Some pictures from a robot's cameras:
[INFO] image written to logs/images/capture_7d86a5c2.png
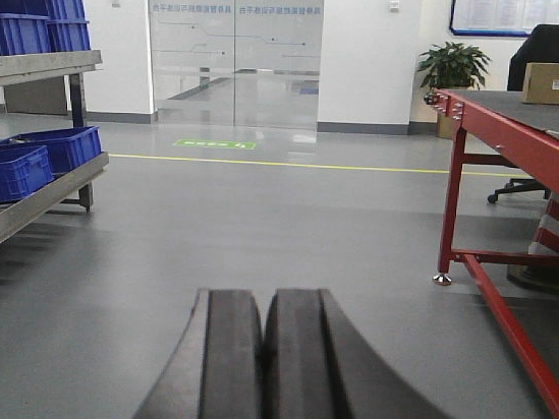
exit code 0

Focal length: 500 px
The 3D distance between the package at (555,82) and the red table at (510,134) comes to 0.65 m.
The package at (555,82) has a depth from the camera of 1.91 m.
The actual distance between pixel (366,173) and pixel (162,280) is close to 2.10 m.
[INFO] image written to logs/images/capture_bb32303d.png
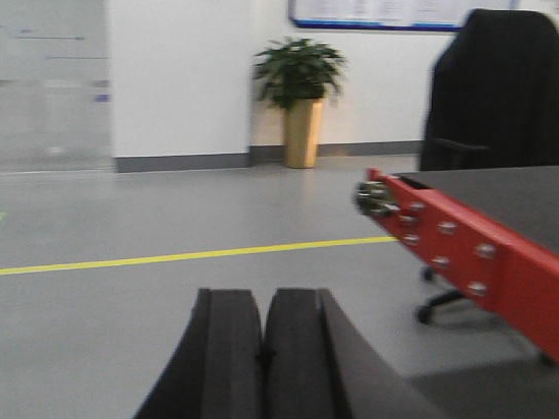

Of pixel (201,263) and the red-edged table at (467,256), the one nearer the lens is the red-edged table at (467,256).
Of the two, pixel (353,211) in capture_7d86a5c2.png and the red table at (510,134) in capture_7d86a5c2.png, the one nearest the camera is the red table at (510,134) in capture_7d86a5c2.png.
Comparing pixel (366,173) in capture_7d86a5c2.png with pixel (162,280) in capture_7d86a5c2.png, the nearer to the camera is pixel (162,280) in capture_7d86a5c2.png.
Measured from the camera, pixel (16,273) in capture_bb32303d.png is 2.15 m away.
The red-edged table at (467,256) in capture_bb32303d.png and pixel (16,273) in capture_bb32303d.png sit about 2.02 m from each other.
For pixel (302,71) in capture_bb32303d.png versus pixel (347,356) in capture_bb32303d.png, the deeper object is pixel (302,71) in capture_bb32303d.png.
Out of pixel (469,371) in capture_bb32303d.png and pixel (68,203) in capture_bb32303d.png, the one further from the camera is pixel (68,203) in capture_bb32303d.png.
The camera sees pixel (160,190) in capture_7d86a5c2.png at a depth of 3.28 m.
